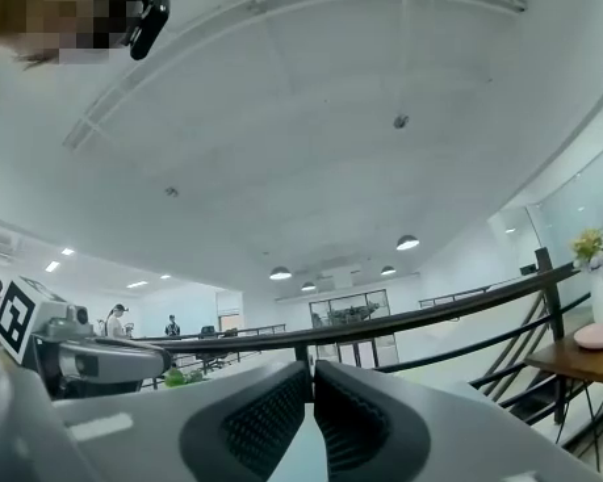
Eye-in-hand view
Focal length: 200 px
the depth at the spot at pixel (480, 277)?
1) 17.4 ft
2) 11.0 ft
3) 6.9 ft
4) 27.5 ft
2)

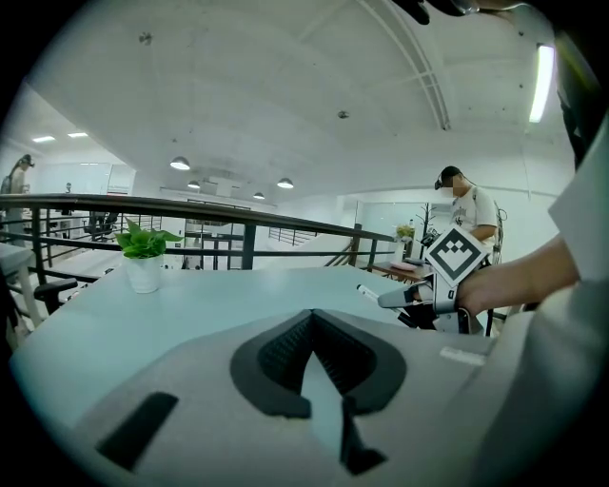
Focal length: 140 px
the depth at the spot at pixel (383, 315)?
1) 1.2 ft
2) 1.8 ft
1)

